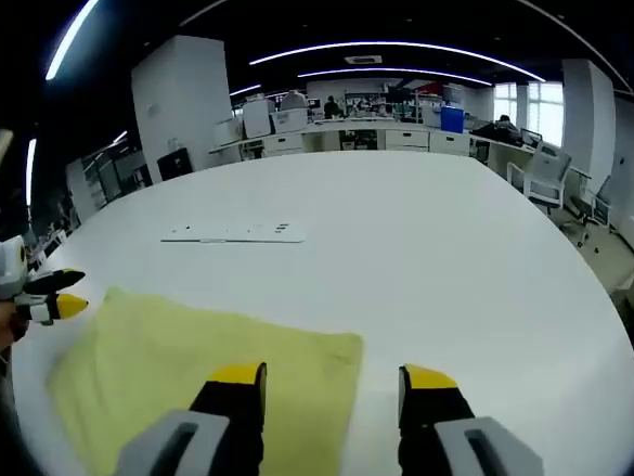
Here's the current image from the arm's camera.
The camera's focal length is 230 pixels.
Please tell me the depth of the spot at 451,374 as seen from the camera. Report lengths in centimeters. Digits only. 11.7
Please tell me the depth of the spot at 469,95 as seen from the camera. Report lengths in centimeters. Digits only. 375.2
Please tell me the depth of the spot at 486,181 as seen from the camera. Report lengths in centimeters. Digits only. 44.8
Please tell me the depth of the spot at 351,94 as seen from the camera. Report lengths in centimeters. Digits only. 501.3
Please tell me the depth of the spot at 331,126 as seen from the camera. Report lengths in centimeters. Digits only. 226.7
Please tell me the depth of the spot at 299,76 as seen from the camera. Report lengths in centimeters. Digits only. 487.7
